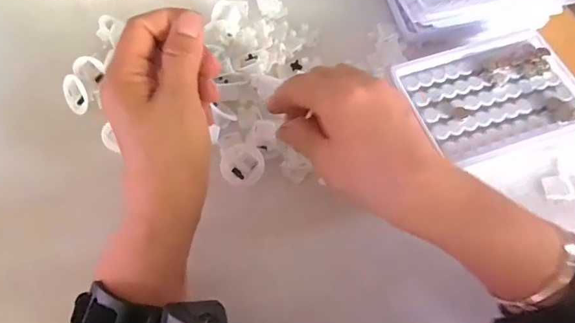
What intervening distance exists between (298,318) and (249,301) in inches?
1.45

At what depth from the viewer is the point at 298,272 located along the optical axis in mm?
331

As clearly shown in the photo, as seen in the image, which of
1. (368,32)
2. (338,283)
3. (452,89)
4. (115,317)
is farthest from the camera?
(368,32)

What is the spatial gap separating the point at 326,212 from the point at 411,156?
0.099 meters

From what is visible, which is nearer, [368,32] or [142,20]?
[142,20]

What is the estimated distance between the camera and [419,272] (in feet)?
1.060

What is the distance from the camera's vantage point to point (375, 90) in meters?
0.267

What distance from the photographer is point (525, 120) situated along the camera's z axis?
13.99 inches

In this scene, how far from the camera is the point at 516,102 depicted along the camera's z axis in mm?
361

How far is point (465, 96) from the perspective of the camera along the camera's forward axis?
363 millimetres

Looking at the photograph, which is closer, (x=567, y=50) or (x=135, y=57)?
(x=135, y=57)

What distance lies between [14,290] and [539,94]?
0.433 meters

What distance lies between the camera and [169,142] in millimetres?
242

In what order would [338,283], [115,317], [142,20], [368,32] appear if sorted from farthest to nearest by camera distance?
1. [368,32]
2. [338,283]
3. [142,20]
4. [115,317]

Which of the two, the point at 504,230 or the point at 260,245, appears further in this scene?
the point at 260,245

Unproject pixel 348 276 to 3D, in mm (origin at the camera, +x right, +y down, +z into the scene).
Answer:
(43, 83, 330)

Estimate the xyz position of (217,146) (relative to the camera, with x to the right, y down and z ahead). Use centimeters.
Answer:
(-5.8, -1.2, 36.5)

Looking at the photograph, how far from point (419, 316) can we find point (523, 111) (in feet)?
0.569

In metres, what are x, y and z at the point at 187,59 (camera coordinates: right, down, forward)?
(-0.057, -0.058, 0.251)

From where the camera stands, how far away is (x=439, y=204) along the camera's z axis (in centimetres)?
25.3

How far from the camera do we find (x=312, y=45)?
42.0 centimetres

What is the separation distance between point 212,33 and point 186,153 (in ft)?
0.605
